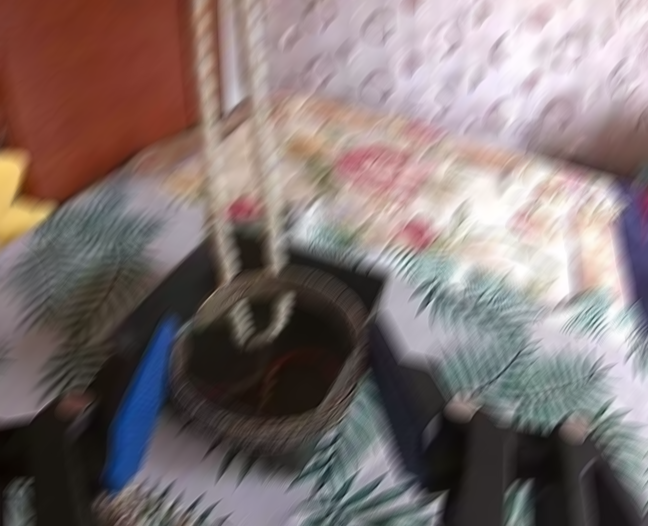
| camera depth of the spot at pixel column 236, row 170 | 99 cm |
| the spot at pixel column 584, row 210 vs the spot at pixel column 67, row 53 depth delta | 26 cm |
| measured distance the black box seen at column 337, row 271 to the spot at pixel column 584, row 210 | 106 cm |
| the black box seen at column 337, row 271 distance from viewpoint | 27 cm |
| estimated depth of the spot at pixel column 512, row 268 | 80 cm |
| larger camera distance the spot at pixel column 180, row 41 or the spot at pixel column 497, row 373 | the spot at pixel column 180, row 41 |
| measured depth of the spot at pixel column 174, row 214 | 40 cm |
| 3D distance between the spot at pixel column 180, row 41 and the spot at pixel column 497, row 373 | 127 cm |
